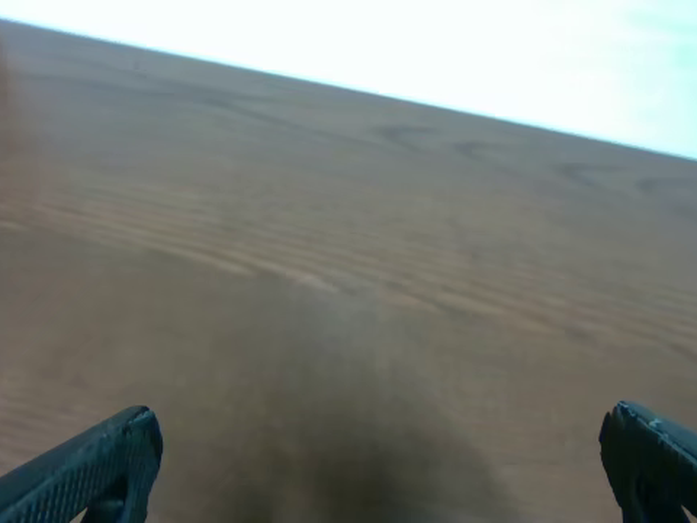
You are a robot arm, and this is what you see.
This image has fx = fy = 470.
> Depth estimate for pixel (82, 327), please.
roughly 287 mm
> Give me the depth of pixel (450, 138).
roughly 527 mm
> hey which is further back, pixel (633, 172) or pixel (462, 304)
pixel (633, 172)
